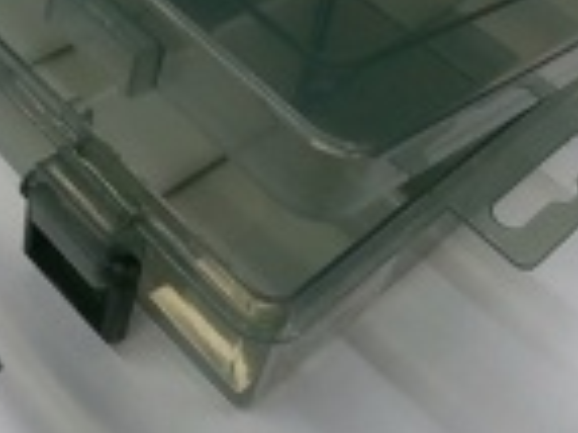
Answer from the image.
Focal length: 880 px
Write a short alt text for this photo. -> Blurry close-up of the corner of a translucent plastic case on a pale surface.
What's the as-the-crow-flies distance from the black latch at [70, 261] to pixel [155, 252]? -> Looks like 1.8 centimeters.
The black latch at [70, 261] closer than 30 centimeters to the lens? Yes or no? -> yes
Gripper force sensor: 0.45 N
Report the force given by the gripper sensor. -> 0.45 N
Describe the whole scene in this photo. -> A see-through, grey-green plastic container is shown close up, with one corner pointing toward the bottom of the photo. It has a dark latch on its left side and a flat tab with a cut-out on its right side. It rests on a pale surface, and the picture is somewhat blurry.
